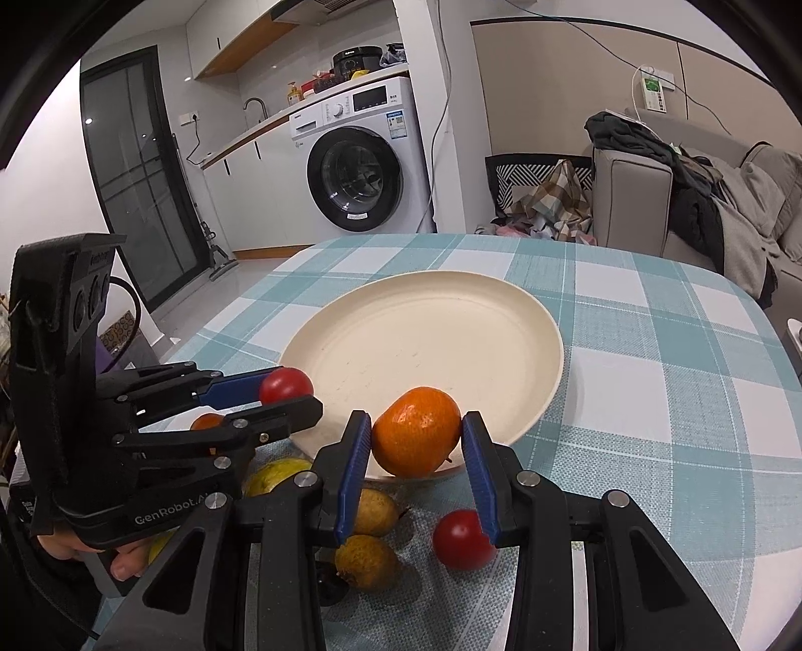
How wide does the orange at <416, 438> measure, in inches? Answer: roughly 1.5 inches
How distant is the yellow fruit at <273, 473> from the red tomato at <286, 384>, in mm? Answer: About 51 millimetres, straight-line.
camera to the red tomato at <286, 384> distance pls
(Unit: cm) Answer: Its depth is about 15.6 centimetres.
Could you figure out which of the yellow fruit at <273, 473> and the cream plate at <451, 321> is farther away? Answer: The cream plate is deeper.
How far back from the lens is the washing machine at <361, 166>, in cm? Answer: 133.6 centimetres, roughly.
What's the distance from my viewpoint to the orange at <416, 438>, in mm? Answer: I'd say 108 millimetres.
